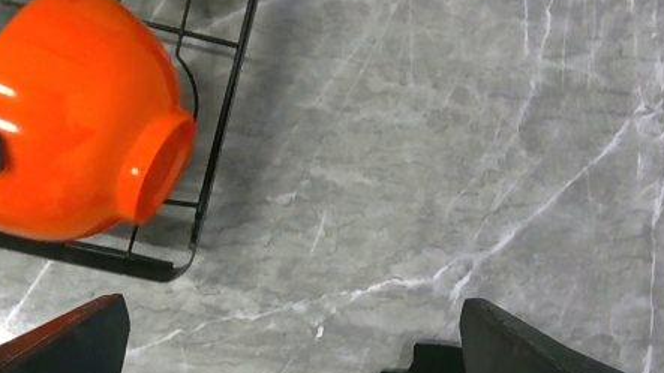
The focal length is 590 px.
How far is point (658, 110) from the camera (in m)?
0.378
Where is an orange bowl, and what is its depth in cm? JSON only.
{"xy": [75, 83], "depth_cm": 20.9}
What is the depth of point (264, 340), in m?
0.356
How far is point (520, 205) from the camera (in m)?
0.370
